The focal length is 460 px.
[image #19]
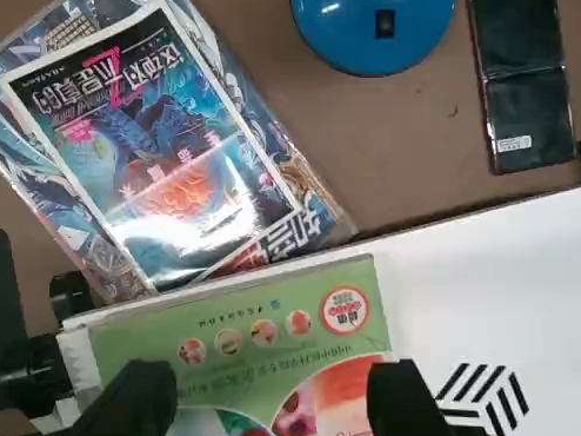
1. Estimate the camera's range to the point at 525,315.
around 29.5 cm
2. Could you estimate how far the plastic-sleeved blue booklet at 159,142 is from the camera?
around 37.1 cm
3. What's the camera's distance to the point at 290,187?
around 39.1 cm
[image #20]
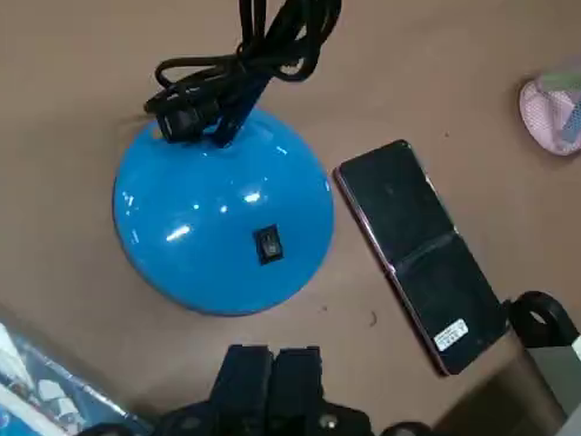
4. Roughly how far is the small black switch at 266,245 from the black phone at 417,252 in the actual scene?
around 12.9 cm
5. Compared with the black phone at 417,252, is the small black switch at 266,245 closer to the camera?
yep
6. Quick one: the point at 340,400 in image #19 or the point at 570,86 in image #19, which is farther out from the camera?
the point at 570,86 in image #19
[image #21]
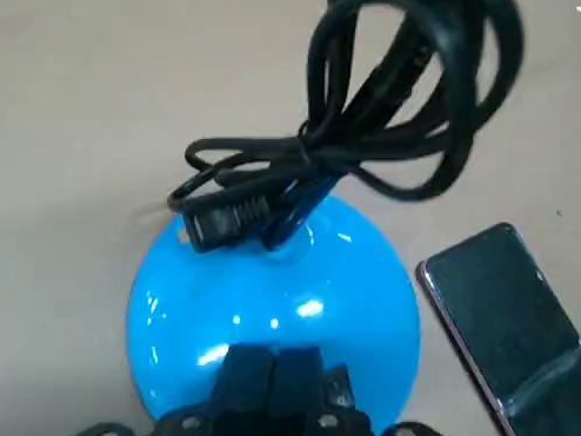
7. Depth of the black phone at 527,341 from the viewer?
around 24.4 cm
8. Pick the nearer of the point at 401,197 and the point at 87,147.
the point at 401,197
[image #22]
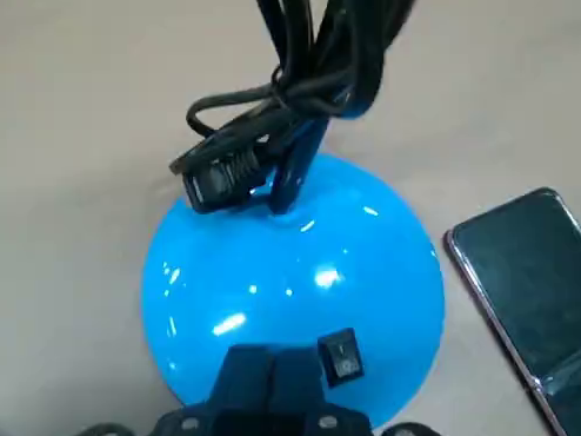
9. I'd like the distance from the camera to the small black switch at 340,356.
around 17.1 cm
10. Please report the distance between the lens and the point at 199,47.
around 26.0 cm
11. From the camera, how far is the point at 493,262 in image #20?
around 36.3 cm
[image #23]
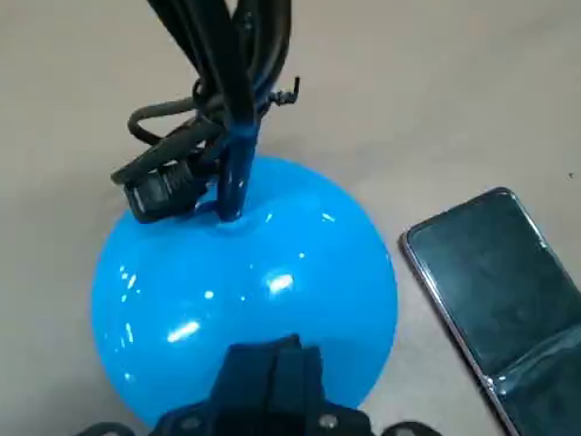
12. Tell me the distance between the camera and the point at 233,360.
around 12.8 cm
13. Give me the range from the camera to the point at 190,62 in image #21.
around 25.9 cm
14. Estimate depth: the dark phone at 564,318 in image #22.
around 22.0 cm
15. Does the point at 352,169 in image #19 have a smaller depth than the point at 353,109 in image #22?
nope
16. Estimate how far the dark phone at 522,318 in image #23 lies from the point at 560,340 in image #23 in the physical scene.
around 2.1 cm
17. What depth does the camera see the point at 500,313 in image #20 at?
around 33.9 cm
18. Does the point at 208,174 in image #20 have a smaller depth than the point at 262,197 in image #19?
yep
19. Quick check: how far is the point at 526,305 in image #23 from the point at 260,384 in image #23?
around 16.8 cm
